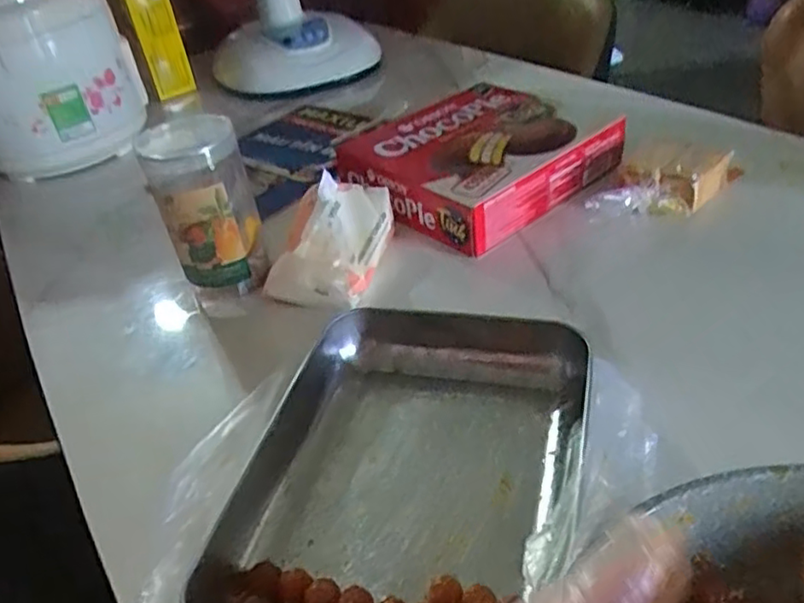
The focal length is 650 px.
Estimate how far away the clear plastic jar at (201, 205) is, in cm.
59.3
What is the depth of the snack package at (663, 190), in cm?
63.0
